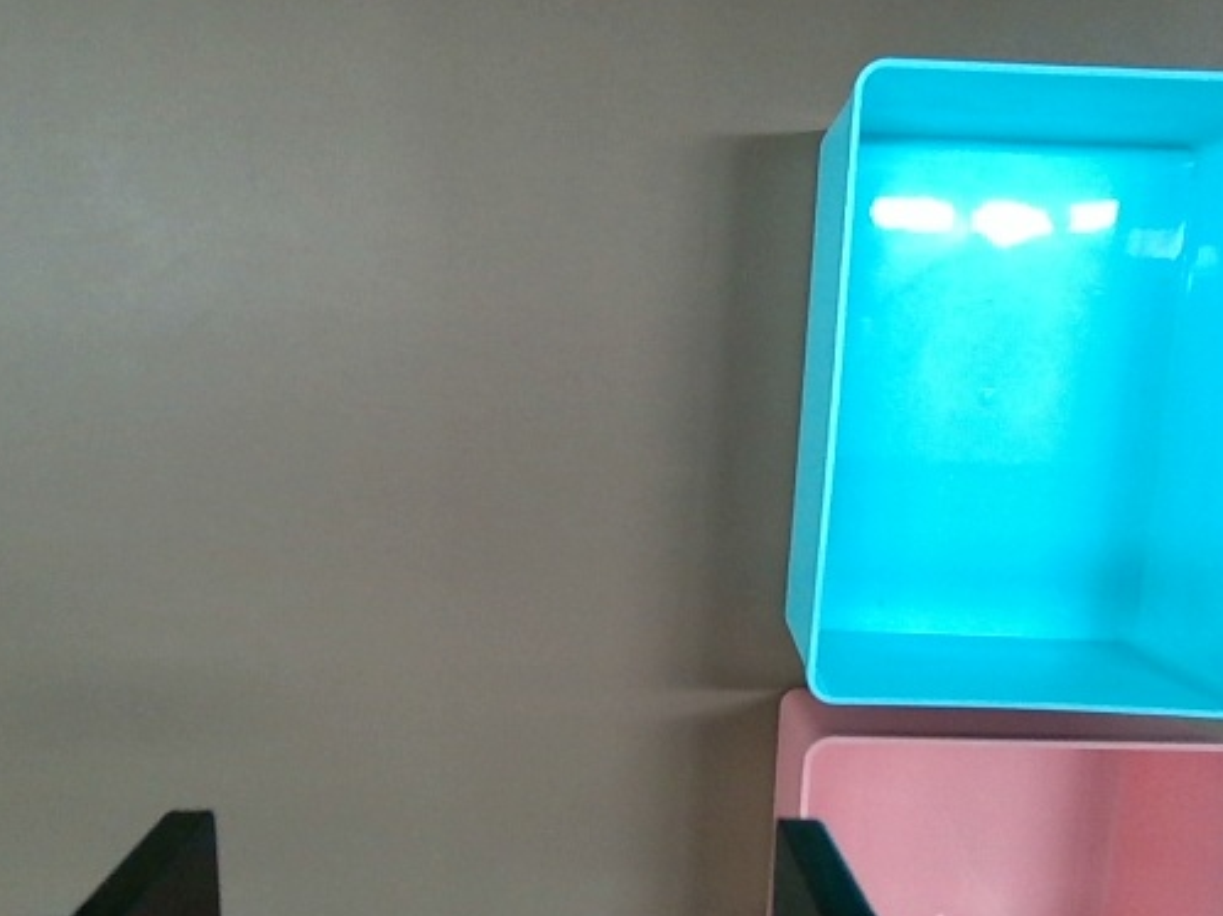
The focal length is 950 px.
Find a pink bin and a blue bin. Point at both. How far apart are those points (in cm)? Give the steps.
Pink bin: pixel (1081, 858), depth ≈ 60.3 cm
Blue bin: pixel (1076, 261), depth ≈ 55.9 cm
Gap in the image plane ≈ 37.2 cm
Depth gap = 60.3 - 55.9 = 4.4 cm
Distance = √(gap in the image plane² + depth gap²) = √(37.2² + 4.4²) = 37.5 cm
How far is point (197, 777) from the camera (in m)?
0.603
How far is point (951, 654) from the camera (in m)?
0.565
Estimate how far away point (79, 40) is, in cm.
54.3
